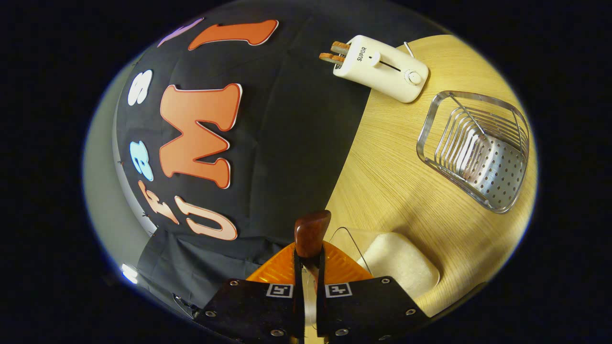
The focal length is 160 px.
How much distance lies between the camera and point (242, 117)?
38.3 centimetres

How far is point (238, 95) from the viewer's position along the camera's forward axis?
34.4cm

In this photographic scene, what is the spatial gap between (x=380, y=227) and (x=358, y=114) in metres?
0.38

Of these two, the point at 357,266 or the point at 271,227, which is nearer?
the point at 357,266

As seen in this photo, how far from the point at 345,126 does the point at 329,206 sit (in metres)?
0.33

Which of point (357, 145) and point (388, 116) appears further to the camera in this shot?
point (357, 145)

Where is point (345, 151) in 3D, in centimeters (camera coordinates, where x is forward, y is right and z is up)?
(49.3, 12.7, 9.2)

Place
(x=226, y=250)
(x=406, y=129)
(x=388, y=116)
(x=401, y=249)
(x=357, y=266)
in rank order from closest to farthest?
1. (x=357, y=266)
2. (x=401, y=249)
3. (x=406, y=129)
4. (x=388, y=116)
5. (x=226, y=250)

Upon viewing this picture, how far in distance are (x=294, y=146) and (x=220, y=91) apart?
0.999ft

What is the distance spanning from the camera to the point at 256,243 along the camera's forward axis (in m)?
0.71

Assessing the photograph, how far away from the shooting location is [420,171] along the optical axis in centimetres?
19.8

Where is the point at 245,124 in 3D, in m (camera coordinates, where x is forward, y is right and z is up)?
(0.396, -0.180, 0.167)

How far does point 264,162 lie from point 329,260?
16.35 inches

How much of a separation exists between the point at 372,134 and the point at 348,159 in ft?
0.47

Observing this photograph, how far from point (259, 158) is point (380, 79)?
40.4cm

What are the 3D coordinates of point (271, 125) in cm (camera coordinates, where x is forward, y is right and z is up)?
(41.1, -10.3, 16.4)

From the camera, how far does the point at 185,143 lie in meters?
0.39

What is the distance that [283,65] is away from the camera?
0.32 meters

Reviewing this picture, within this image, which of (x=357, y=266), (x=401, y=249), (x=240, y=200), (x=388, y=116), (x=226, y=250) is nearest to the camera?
(x=357, y=266)

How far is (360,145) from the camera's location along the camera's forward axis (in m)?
0.43

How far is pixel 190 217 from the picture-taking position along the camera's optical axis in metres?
0.57

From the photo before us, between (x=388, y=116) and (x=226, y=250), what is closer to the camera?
(x=388, y=116)

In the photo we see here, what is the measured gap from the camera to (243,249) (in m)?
0.74
